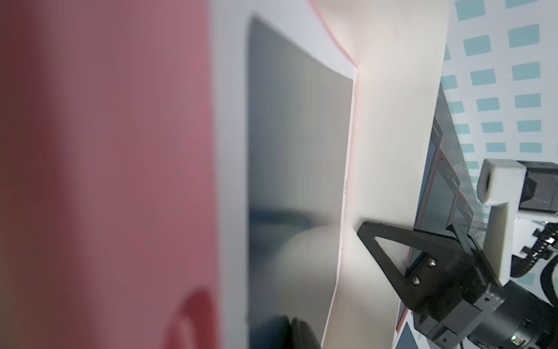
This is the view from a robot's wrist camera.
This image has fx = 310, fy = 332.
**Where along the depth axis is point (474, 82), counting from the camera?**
Roughly 50.7 cm.

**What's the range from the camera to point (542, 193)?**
Roughly 23.7 cm.

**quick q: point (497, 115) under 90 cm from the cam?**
Yes.

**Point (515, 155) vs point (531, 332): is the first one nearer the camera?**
No.

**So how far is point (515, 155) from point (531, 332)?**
Roughly 41.6 cm.

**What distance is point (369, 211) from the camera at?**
Roughly 28.6 cm.

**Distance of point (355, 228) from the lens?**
Roughly 29.1 cm.

